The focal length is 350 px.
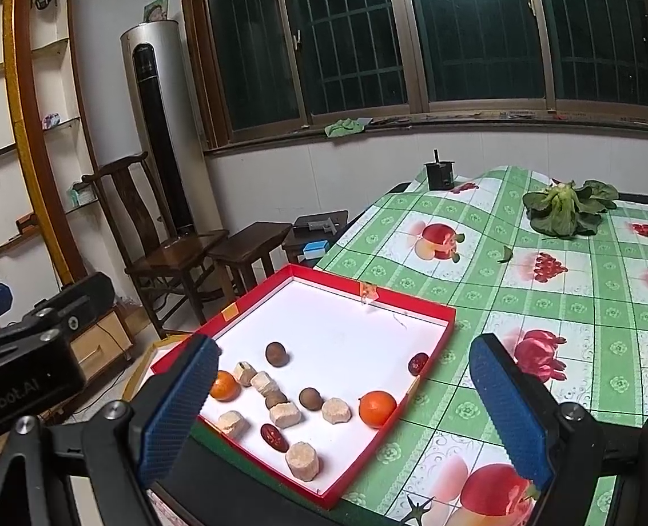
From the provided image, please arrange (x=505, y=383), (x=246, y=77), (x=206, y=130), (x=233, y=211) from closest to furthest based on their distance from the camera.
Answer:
(x=505, y=383), (x=246, y=77), (x=206, y=130), (x=233, y=211)

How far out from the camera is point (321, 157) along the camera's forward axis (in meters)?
1.724

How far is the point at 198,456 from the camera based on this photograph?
28.0 centimetres

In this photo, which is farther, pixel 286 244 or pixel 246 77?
pixel 246 77

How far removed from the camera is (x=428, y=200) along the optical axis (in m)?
0.627

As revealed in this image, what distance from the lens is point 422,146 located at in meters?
1.444

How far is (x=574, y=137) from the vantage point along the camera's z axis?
3.545 ft

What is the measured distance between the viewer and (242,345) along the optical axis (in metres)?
0.415

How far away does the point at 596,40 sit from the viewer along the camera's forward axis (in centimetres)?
96.0

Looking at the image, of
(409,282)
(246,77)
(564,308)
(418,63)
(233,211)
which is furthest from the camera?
(233,211)

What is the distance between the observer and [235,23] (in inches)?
67.09

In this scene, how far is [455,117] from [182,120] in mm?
1407

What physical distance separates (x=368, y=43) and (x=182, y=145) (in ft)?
3.705

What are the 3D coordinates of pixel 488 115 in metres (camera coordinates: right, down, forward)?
(0.688, -0.617, 1.267)

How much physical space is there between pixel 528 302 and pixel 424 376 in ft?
0.615

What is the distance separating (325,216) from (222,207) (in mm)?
957

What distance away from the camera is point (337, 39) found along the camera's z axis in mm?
1582

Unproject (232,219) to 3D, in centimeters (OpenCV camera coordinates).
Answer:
(-60.3, -28.4, 225.1)

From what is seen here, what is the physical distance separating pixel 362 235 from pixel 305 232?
0.917m

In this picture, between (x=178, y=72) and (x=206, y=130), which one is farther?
(x=206, y=130)

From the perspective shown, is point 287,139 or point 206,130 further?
point 206,130

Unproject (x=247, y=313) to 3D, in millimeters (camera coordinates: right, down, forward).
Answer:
(-104, 69, 468)

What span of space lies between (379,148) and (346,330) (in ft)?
4.285
